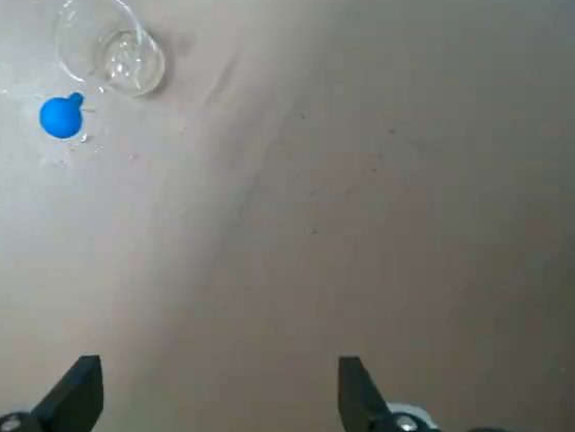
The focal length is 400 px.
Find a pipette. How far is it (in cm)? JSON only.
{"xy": [60, 117], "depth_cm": 33.6}
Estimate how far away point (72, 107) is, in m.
0.35
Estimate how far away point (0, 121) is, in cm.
54.0
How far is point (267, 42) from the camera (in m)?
0.52
